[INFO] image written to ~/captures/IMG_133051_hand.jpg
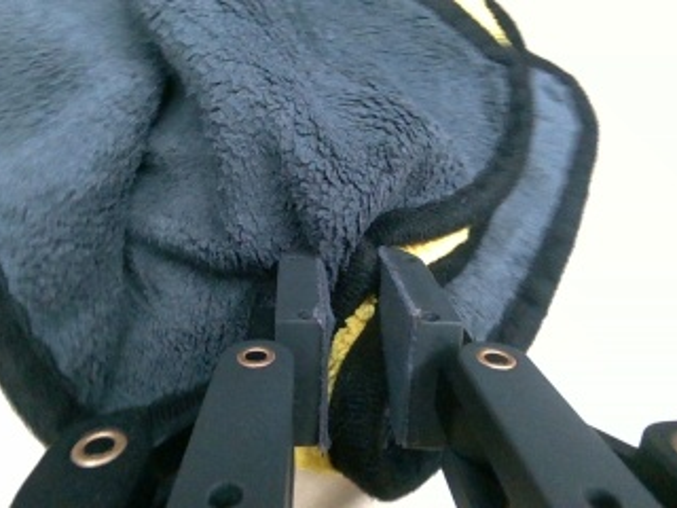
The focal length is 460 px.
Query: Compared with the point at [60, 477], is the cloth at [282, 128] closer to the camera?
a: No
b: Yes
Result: a
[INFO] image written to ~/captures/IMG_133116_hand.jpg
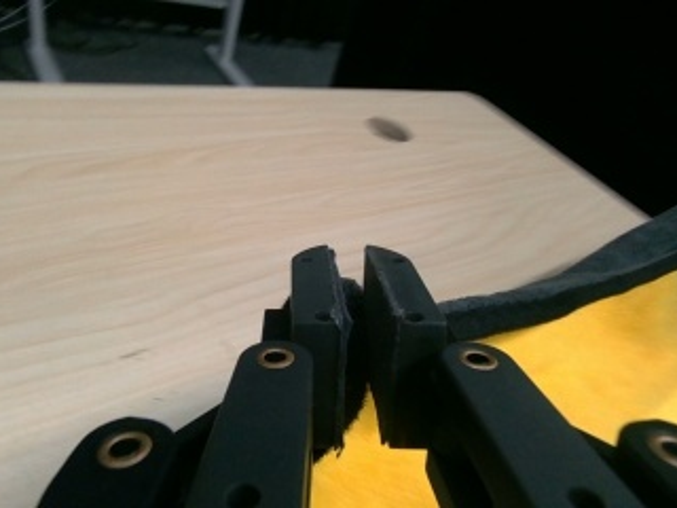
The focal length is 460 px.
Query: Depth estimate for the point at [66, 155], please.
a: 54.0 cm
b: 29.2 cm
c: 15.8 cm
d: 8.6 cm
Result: b
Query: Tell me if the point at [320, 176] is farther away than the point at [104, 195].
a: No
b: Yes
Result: b
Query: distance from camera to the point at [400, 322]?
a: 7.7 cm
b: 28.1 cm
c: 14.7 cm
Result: a
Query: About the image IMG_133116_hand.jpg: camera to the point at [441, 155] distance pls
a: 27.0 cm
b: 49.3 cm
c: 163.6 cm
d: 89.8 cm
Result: b
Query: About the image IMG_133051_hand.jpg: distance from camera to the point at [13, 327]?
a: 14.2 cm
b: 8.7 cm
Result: b
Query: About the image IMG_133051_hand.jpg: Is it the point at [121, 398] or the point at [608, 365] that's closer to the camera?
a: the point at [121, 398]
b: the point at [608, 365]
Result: a
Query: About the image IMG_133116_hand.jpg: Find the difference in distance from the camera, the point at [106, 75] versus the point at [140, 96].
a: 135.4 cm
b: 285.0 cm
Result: a
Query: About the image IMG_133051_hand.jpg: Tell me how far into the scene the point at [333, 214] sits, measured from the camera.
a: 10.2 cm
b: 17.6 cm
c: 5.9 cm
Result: a
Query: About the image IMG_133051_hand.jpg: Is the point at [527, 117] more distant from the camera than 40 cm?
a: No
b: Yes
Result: a
